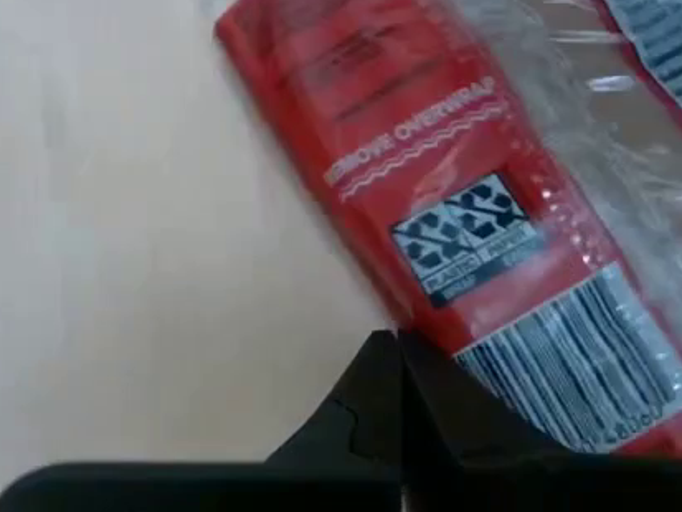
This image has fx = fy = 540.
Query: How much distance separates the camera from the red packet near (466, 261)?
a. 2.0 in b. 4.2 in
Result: b
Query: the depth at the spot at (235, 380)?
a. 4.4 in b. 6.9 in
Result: a
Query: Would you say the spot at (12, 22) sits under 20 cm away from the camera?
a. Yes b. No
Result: a
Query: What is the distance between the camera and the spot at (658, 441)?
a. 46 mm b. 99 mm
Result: b
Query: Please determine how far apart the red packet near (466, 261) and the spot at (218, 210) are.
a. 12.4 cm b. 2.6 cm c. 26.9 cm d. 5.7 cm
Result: d
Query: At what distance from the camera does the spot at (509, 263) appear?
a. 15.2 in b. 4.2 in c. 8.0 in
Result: b
